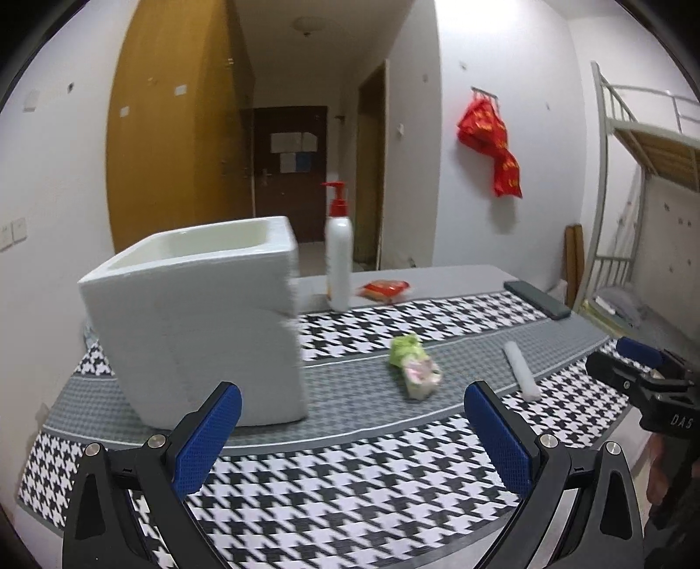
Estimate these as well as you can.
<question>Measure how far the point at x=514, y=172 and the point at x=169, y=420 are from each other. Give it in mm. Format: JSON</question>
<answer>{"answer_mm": 1781}</answer>
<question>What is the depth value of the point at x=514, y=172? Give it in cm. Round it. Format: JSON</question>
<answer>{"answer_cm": 124}</answer>
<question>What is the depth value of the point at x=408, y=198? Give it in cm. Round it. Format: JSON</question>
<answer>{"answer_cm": 167}</answer>
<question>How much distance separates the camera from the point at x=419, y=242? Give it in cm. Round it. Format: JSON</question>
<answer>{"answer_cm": 161}</answer>
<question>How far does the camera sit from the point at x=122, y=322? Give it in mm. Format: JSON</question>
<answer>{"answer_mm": 144}</answer>
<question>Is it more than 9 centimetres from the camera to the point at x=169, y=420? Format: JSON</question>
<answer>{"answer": true}</answer>
